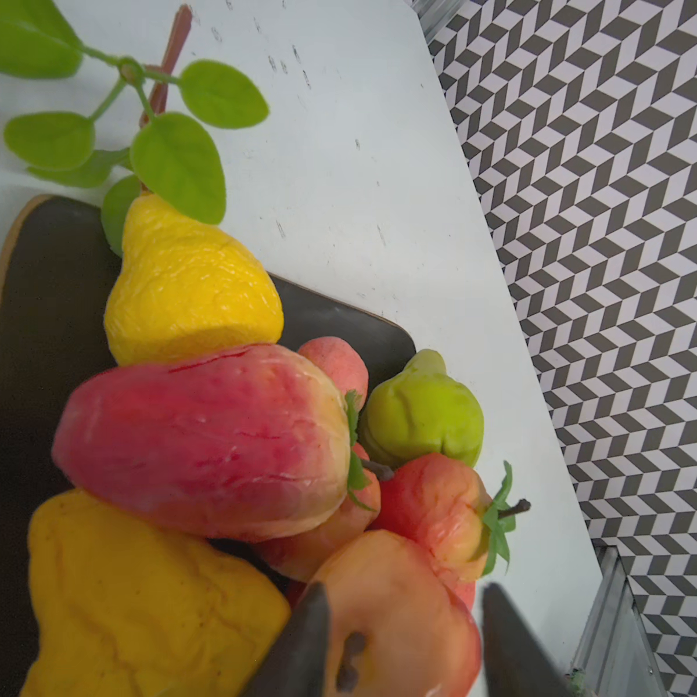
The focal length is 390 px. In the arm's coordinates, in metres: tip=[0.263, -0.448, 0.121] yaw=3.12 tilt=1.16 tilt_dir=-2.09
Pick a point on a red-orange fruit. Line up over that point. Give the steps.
Red-orange fruit: pixel (399, 633)
Going straight down, the gripper lands at: (340, 601)
Error right in the image ~ 0.013 m
Error up in the image ~ -0.007 m
Image right, in the arm's axes = (cos(yaw), sin(yaw)) = (cos(3.12), sin(3.12)) = (-1.000, 0.022)
Image up, in the arm's axes = (-sin(yaw), cos(yaw)) = (-0.022, -1.000)
Move = error right * image right + error up * image up = 0.013 * (-1.000, 0.022) + (-0.007) * (-0.022, -1.000) = (-0.013, 0.007) m
Goal = tip + move = (0.263, -0.448) + (-0.013, 0.007) = (0.250, -0.441) m
Length of the move = sqrt((-0.013)**2 + 0.007**2) = 0.015 m
Lined up before moving (within 0.02 m)? 0.015 < 0.02, so yes
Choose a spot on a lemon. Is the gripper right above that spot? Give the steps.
Lemon: pixel (189, 289)
Going straight down, the gripper lands at: (340, 601)
Error right in the image ~ -0.048 m
Error up in the image ~ 0.082 m
Image right, in the arm's axes = (cos(yaw), sin(yaw)) = (cos(3.12), sin(3.12)) = (-1.000, 0.022)
Image up, in the arm's axes = (-sin(yaw), cos(yaw)) = (-0.022, -1.000)
Move = error right * image right + error up * image up = -0.048 * (-1.000, 0.022) + 0.082 * (-0.022, -1.000) = (0.046, -0.083) m
Goal = tip + move = (0.263, -0.448) + (0.046, -0.083) = (0.309, -0.531) m
Length of the move = sqrt(0.046**2 + (-0.083)**2) = 0.095 m
Lined up (within 0.02 m)? 0.095 >= 0.02, so no
